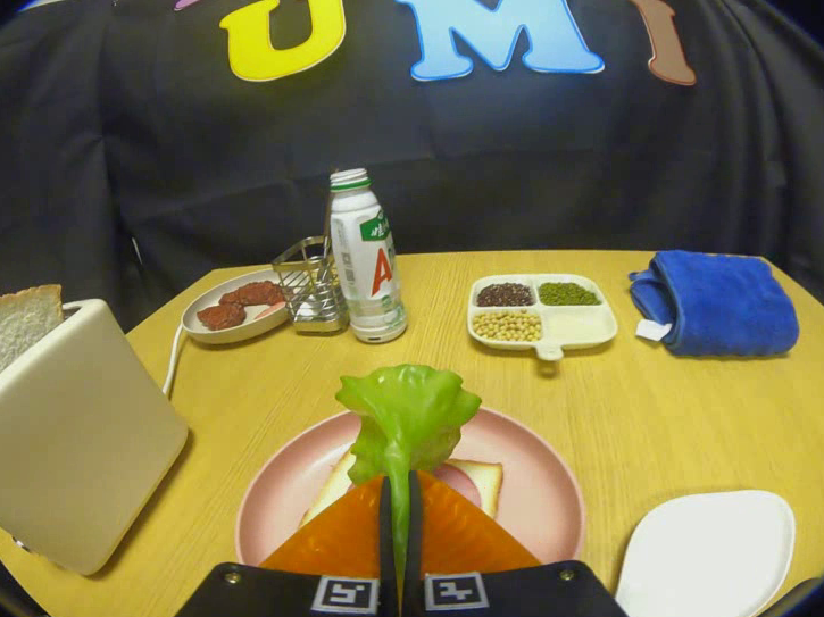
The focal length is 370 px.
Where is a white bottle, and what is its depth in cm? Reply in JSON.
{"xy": [360, 234], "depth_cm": 32.1}
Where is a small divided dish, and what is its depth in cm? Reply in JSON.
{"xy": [577, 325], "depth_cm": 35.1}
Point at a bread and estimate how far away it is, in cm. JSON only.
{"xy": [487, 473], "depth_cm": 19.3}
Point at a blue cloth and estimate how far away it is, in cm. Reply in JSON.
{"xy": [708, 294], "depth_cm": 27.9}
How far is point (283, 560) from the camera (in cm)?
7.6
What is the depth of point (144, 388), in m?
0.23
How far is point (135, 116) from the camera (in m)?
0.63
